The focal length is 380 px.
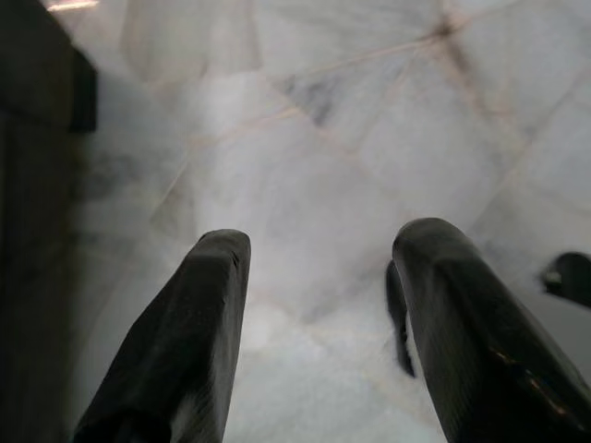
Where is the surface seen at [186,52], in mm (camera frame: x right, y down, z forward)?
(-201, -296, 664)

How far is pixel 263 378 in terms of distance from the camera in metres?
0.644

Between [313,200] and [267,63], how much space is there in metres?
0.250

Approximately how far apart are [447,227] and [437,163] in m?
0.564

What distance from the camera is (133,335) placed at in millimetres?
61

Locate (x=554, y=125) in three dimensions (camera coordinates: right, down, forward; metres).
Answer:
(0.408, -0.151, 0.603)

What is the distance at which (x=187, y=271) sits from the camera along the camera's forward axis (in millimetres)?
74

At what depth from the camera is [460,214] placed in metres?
0.615

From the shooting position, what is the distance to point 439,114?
0.619 metres

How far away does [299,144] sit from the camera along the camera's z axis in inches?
25.23

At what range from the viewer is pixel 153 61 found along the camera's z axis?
0.671 m

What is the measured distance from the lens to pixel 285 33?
2.103ft

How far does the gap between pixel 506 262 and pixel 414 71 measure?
348 millimetres

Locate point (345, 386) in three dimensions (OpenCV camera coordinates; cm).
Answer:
(7.7, 28.3, 63.1)

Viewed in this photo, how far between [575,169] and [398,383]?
448 mm

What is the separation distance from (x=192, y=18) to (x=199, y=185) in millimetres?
297

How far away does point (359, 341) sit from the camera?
0.630m

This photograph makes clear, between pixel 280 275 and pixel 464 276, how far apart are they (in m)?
0.583
